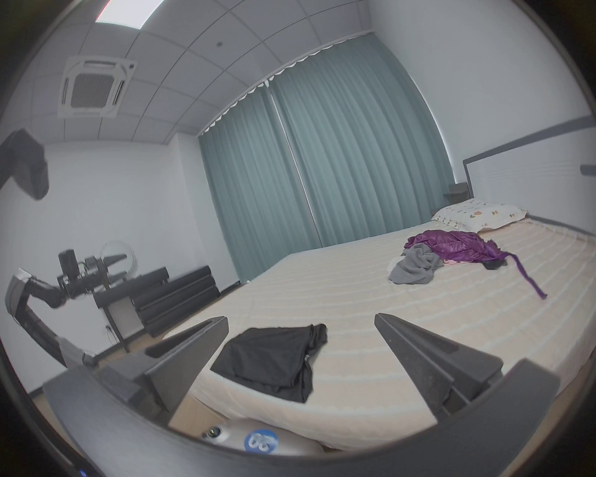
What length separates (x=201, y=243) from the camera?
2.27m

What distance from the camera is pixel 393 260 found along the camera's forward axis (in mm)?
666

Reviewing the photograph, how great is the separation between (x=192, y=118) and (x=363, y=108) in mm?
2573

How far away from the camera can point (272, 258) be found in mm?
2347

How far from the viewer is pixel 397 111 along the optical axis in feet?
4.16

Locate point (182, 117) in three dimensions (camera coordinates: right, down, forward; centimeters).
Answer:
(-182.5, -192.3, 182.4)

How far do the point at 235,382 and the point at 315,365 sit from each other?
21.4 cm

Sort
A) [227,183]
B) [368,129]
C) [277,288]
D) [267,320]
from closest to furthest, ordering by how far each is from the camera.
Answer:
[267,320], [277,288], [368,129], [227,183]

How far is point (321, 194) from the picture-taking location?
1.85 m

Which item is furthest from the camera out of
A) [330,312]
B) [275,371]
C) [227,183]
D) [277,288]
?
[227,183]

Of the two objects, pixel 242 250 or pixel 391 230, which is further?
pixel 242 250

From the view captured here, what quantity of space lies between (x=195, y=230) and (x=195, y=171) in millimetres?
1036

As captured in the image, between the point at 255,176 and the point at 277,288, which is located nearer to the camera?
the point at 277,288

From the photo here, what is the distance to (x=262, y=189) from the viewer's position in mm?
2155

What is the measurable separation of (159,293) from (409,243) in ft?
8.39

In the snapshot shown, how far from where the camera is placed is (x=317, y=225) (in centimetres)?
195.5

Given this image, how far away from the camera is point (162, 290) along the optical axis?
5.354ft

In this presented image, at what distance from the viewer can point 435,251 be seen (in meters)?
0.53

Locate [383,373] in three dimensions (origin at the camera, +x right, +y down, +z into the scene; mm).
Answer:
(176, 274, 244)

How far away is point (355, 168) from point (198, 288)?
2613 mm

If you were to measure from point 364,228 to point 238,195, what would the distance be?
73.04 inches

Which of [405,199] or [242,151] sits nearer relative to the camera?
[405,199]

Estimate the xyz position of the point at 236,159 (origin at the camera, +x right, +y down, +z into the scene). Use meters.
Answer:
(-0.937, -1.209, 2.227)
